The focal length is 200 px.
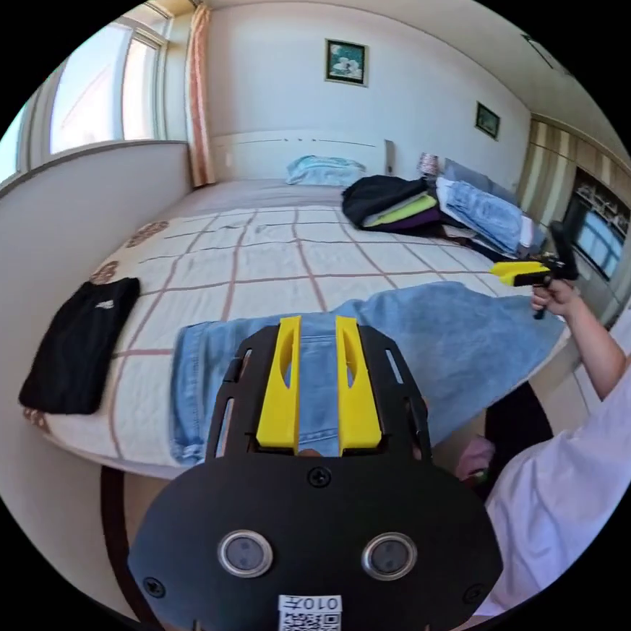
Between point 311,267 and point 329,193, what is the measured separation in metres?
1.197

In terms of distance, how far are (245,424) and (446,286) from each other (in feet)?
1.630

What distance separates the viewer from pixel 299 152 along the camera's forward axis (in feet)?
6.415

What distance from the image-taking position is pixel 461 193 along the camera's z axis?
2.478ft

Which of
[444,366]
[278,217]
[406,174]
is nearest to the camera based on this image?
[444,366]

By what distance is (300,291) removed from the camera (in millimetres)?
490

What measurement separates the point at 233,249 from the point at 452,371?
0.716 meters

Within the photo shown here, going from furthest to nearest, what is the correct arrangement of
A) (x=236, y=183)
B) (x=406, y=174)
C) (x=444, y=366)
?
(x=406, y=174) → (x=236, y=183) → (x=444, y=366)

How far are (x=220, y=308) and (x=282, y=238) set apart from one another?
404mm

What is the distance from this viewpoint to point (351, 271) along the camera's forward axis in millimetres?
573

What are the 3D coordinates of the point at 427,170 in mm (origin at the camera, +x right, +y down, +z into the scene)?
(1475, -1904, 2046)

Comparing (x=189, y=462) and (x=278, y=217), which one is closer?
(x=189, y=462)

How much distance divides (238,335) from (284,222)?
2.373ft

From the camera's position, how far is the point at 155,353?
0.330 meters

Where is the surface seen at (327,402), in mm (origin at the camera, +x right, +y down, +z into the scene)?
(18, 121, 268)

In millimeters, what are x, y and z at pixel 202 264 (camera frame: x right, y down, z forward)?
(-361, -167, 584)

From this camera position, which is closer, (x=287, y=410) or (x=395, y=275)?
(x=287, y=410)

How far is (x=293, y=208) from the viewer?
1050 millimetres

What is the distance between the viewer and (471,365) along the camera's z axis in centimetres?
31.1

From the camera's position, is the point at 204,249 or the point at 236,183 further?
the point at 236,183

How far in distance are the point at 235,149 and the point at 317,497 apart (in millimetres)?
2798

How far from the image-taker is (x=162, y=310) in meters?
0.422

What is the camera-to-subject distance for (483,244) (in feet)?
2.644
